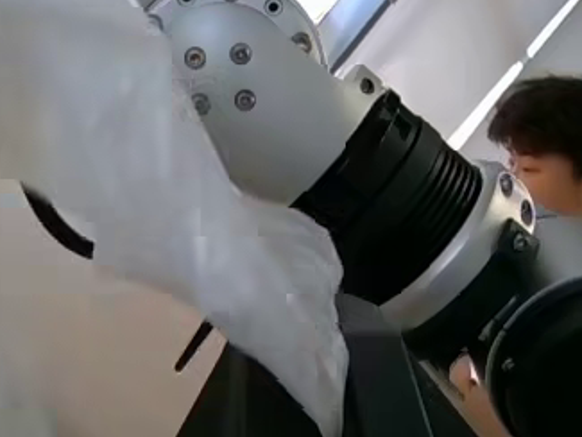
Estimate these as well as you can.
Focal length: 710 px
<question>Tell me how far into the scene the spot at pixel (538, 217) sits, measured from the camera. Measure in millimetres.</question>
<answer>238</answer>
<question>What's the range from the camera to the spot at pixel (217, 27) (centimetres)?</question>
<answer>19.2</answer>
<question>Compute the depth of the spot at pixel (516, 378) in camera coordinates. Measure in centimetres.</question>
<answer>19.9</answer>
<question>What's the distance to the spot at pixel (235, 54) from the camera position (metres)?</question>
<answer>0.193</answer>
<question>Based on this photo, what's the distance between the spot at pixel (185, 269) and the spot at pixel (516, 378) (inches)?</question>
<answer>6.1</answer>
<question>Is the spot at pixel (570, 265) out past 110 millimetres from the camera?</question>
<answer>Yes</answer>
